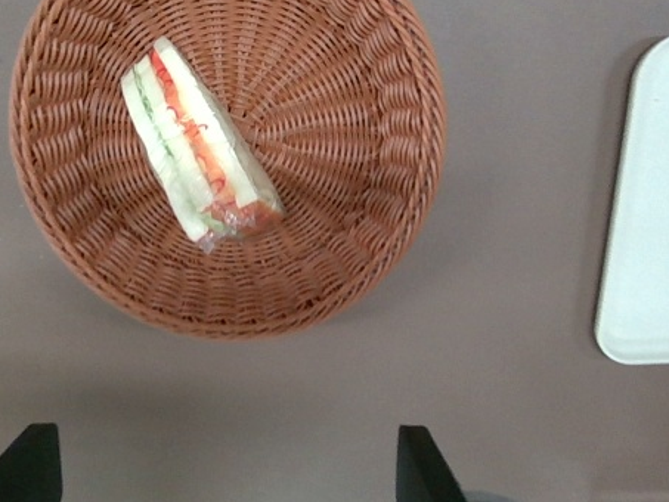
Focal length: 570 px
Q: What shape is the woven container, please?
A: Round
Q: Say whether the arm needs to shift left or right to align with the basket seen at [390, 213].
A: Right
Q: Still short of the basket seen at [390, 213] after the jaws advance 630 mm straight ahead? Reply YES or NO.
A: NO
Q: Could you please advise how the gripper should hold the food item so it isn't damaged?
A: Gently, without squeezing it
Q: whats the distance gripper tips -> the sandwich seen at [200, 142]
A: 216 mm
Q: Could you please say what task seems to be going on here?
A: Probably moving a sandwich into or out of a basket
